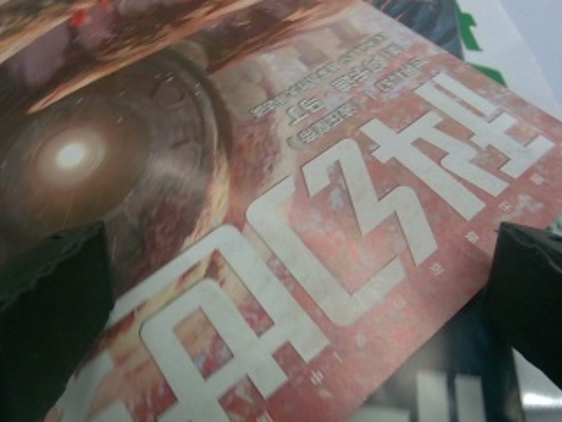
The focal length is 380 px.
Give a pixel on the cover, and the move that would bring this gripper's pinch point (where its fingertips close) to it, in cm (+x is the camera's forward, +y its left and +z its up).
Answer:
[315,255], offset (-2.4, -0.4, -0.4)

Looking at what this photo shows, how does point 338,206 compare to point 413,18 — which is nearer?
point 338,206

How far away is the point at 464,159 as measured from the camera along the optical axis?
0.332ft

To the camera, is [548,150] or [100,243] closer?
[100,243]

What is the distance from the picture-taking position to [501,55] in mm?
153

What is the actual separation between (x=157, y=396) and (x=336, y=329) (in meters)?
0.039

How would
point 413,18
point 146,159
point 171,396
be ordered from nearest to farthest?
point 171,396
point 146,159
point 413,18

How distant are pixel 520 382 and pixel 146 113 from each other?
0.401 ft

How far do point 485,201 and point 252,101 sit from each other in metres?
0.068

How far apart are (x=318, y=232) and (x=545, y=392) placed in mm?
69

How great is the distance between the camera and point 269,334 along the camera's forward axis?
0.080m

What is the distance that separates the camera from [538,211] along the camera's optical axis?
0.311ft

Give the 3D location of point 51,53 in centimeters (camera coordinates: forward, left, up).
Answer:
(13.0, 8.1, 5.5)

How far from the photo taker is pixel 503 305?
8.0 cm

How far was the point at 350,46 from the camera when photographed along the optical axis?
0.420 ft

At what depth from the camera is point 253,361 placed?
0.256 feet

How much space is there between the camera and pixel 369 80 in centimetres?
11.8

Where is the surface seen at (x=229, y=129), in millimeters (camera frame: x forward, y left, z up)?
(105, 14, 23)
